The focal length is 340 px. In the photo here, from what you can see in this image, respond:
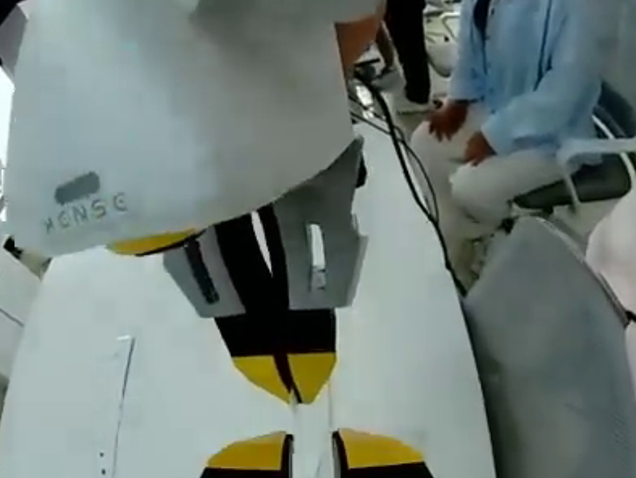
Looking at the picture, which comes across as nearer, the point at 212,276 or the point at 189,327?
the point at 212,276

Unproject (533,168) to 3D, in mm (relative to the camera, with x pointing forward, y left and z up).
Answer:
(716, -534, 187)

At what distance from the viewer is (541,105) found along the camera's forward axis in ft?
2.185

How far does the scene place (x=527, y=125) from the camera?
694mm

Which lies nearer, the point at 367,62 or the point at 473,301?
the point at 473,301

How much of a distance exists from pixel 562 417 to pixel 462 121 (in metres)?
0.904

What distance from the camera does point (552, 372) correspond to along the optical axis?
25.7cm

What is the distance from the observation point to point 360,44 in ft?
0.337

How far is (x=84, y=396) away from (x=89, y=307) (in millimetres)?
239

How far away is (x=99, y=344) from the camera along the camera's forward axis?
23.13 inches

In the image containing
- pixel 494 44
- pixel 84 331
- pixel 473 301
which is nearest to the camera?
pixel 473 301

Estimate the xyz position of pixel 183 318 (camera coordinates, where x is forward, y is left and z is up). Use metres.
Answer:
(0.554, 0.236, -0.137)

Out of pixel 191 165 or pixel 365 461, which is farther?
pixel 365 461

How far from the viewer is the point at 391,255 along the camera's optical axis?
1.629ft

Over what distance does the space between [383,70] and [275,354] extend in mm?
2513

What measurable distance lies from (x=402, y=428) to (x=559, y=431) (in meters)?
0.180

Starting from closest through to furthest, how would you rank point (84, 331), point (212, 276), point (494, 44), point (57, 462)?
point (212, 276)
point (57, 462)
point (84, 331)
point (494, 44)

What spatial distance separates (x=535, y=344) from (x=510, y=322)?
0.138 feet

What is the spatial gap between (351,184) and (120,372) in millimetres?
620

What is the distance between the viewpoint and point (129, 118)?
1.45 inches

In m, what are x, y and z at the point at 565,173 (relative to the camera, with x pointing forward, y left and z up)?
(0.685, -0.623, 0.181)

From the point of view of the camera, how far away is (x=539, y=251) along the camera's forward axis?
0.938 ft

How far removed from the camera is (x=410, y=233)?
0.511m
